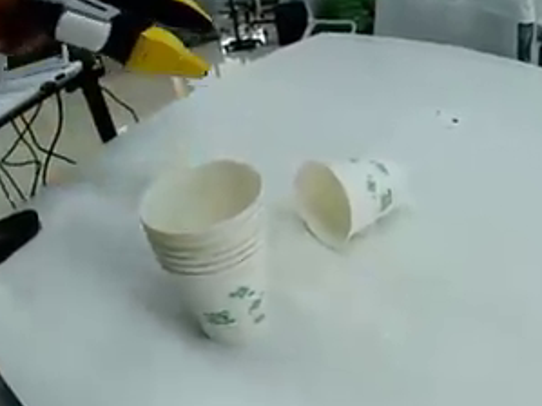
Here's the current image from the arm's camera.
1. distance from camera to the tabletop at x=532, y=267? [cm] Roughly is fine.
28
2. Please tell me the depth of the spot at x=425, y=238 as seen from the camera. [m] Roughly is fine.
0.33
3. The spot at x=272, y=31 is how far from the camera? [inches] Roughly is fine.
156
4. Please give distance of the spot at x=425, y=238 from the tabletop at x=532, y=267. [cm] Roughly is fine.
11
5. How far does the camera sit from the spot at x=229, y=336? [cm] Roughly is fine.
25
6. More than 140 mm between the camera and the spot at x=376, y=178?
yep
